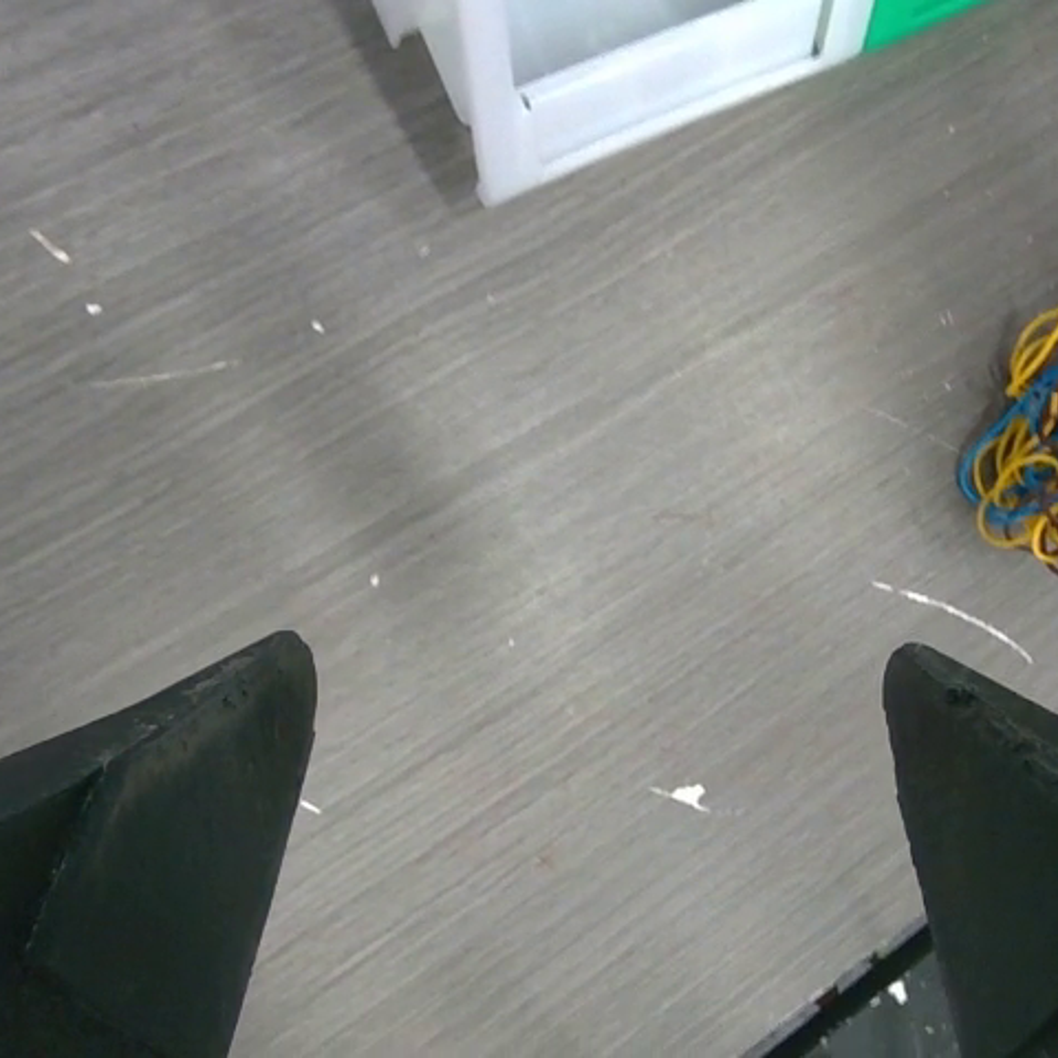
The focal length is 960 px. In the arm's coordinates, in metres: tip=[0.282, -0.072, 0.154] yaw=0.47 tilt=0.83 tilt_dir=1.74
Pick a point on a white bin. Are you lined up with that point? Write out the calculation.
White bin: pixel (574, 76)
Going straight down, the gripper lands at: (454, 554)
Error right in the image ≈ 0.023 m
Error up in the image ≈ 0.122 m
Image right, in the arm's axes = (cos(yaw), sin(yaw)) = (cos(0.47), sin(0.47)) = (0.892, 0.453)
Image up, in the arm's axes = (-sin(yaw), cos(yaw)) = (-0.453, 0.892)
Move = error right × image right + error up × image up = 0.023 × (0.892, 0.453) + 0.122 × (-0.453, 0.892) = (-0.035, 0.119) m
Goal = tip + move = (0.282, -0.072) + (-0.035, 0.119) = (0.247, 0.047) m
Distance to move = √((-0.035)² + 0.119²) = 0.124 m
Lined up (within 0.02 m)? 0.124 ≥ 0.02, so no
